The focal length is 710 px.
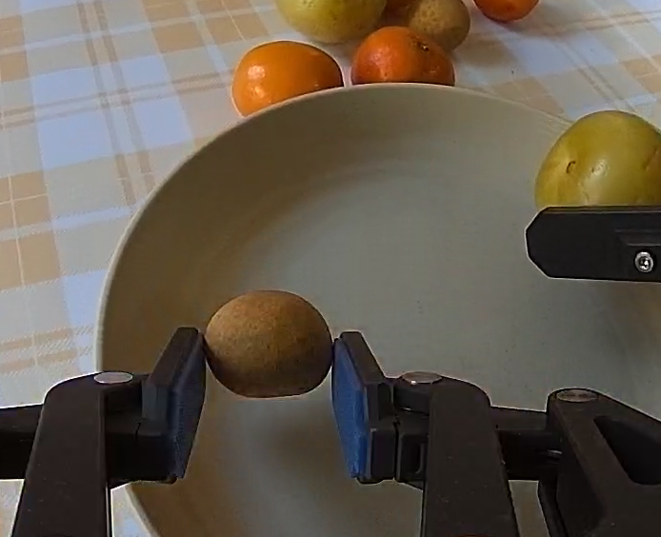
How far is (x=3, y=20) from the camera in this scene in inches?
11.20

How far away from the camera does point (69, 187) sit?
23.3 centimetres

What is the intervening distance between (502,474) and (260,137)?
16.2 centimetres

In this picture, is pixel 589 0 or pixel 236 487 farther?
pixel 589 0

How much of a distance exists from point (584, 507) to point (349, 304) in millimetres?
138

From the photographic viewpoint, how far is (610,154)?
184 mm

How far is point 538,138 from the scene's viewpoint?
244 millimetres

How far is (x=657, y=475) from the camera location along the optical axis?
8.4 cm

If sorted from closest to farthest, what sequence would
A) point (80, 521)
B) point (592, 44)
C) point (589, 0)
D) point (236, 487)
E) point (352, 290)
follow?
point (80, 521), point (236, 487), point (352, 290), point (592, 44), point (589, 0)

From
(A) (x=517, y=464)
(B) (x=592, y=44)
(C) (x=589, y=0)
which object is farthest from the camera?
(C) (x=589, y=0)

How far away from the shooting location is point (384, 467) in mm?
110

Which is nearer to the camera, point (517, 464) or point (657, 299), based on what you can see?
point (517, 464)

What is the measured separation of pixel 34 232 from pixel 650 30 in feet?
1.055

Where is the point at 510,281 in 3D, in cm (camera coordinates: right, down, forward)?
(5.8, 0.5, 22.4)

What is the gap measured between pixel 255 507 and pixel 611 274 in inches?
4.12

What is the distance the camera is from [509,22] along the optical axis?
32.9 cm

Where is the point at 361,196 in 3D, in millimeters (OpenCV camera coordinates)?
(10, -24, 237)

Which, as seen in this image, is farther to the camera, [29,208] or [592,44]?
[592,44]

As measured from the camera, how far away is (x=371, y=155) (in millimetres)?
242

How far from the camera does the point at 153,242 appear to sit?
19.3 cm

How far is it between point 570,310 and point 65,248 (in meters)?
0.163

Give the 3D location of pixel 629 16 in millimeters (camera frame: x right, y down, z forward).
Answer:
(167, -132, 350)

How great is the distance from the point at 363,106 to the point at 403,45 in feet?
0.112
